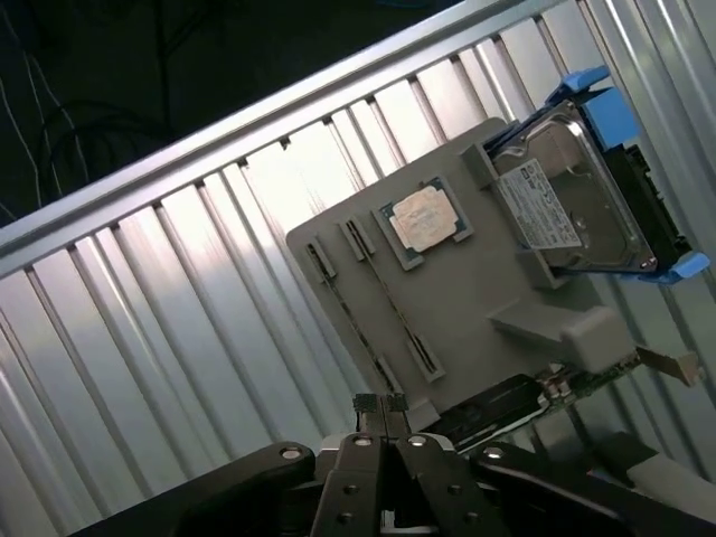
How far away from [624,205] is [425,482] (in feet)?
0.644

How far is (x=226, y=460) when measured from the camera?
37.1 centimetres

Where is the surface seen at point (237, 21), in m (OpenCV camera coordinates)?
(-0.316, -0.670, 1.159)

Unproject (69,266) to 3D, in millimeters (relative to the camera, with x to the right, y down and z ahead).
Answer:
(-241, -6, 366)

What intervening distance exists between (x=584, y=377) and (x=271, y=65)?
1.128 m

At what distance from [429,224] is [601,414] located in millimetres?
226

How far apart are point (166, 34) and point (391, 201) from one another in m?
1.130

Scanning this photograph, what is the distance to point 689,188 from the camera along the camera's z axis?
0.378 m

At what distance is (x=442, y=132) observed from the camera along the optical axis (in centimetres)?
37.1

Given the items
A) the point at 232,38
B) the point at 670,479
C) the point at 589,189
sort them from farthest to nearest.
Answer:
the point at 232,38 → the point at 670,479 → the point at 589,189

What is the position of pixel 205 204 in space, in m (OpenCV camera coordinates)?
(-0.127, -0.059, 0.370)

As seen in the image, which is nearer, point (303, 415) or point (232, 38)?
point (303, 415)

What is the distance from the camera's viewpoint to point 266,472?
0.094 metres

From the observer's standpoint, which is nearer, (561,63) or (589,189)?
(589,189)

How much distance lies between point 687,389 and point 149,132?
1262 millimetres

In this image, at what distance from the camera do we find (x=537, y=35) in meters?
0.371

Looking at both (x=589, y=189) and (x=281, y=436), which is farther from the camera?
(x=281, y=436)

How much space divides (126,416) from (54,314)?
4.19 inches

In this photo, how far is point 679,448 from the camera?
1.254 feet

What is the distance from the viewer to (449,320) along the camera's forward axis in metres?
0.364

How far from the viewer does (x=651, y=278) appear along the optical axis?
0.768 feet

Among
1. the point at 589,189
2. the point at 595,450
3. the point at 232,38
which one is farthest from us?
the point at 232,38

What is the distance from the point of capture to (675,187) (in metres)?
0.378
